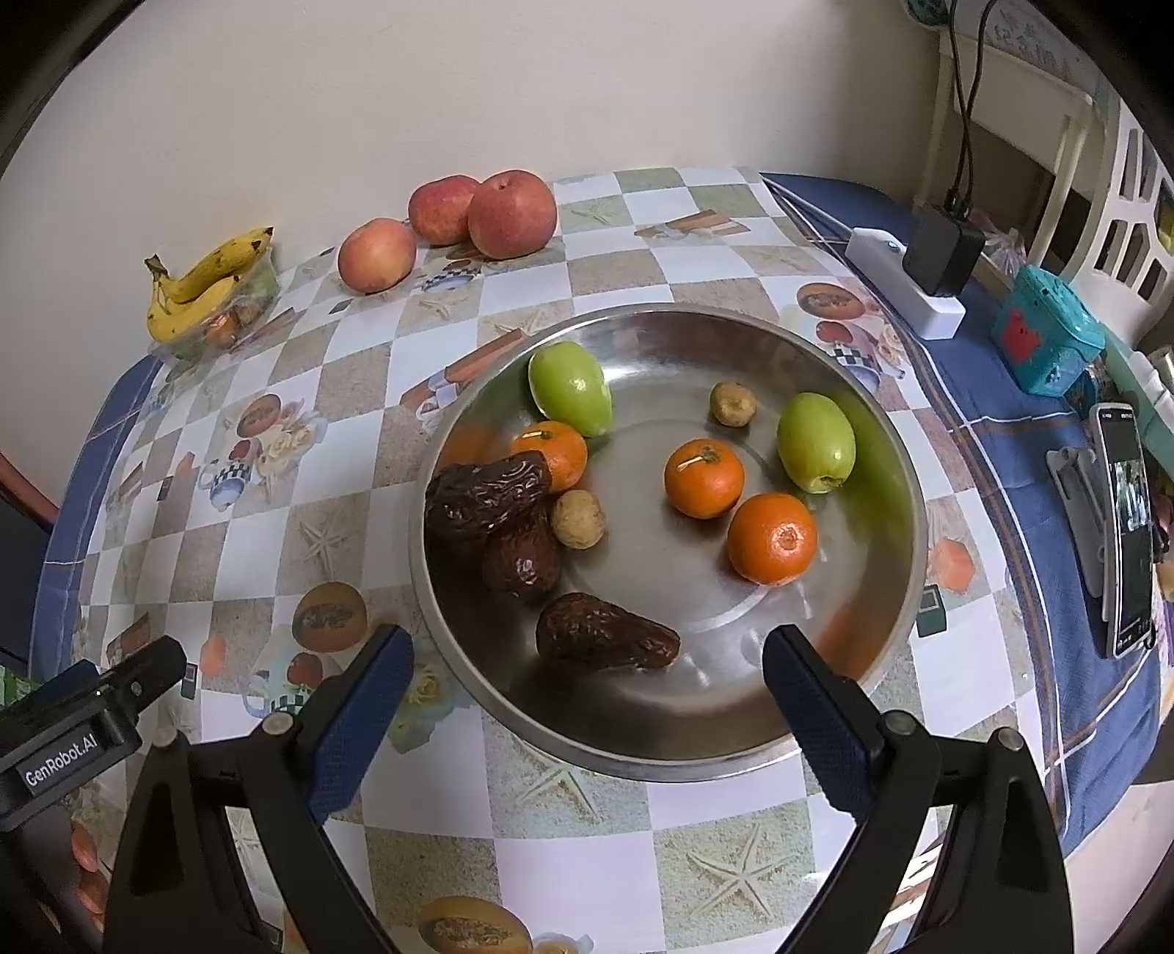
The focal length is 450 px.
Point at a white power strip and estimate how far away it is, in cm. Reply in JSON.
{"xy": [874, 249], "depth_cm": 26.4}
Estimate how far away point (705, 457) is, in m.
0.185
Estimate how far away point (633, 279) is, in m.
0.284
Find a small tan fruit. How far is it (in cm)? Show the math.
Location: (577, 521)
Edges: (564, 494), (590, 546)
Apparent span = √((590 − 564)² + (546 − 494)²) = 58 px
Physical span ≈ 2.5 cm
Depth = focal length × physical span / apparent span = 450 × 2.5 / 58 = 19.4 cm
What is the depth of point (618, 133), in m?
0.358
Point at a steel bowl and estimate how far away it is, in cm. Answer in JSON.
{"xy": [703, 717], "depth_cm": 16.1}
